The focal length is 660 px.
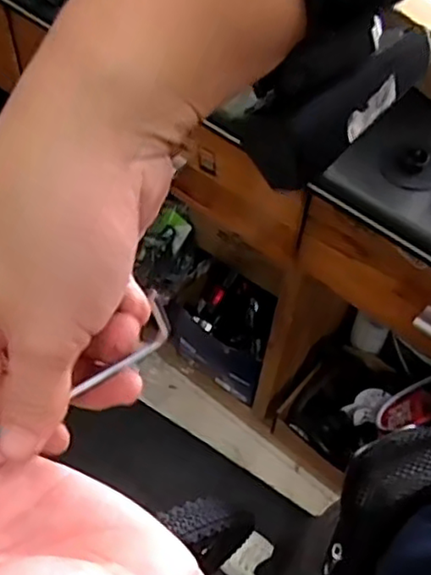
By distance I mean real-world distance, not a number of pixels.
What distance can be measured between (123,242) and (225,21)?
6.5cm

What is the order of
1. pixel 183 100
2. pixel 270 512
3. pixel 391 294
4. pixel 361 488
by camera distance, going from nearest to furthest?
pixel 183 100 < pixel 361 488 < pixel 391 294 < pixel 270 512

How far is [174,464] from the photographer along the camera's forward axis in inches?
57.87

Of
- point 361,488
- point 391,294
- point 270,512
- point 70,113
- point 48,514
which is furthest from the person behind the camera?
point 270,512

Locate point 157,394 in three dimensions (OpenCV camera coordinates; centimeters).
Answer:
(-14.1, 25.7, 155.7)

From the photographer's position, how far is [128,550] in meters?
0.21

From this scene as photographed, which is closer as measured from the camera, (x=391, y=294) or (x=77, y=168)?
(x=77, y=168)

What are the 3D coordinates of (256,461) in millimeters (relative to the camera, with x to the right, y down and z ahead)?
(94, 401, 1485)

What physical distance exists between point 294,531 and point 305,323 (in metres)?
0.46

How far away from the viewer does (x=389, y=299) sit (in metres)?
0.90

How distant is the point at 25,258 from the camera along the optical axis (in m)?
0.18

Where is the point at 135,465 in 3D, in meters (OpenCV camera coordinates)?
(-0.182, 0.406, 1.462)

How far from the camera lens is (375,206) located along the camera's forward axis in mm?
786

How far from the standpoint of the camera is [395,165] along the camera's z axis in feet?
2.65

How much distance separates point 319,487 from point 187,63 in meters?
1.39

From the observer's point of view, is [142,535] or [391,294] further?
[391,294]

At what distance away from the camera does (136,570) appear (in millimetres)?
205

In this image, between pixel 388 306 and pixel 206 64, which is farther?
pixel 388 306

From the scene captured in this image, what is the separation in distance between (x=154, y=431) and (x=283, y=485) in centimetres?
32.1

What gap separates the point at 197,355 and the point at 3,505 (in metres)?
1.20

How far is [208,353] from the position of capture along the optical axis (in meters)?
1.36

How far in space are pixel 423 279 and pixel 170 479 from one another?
0.84 m

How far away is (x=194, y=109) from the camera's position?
0.21 metres
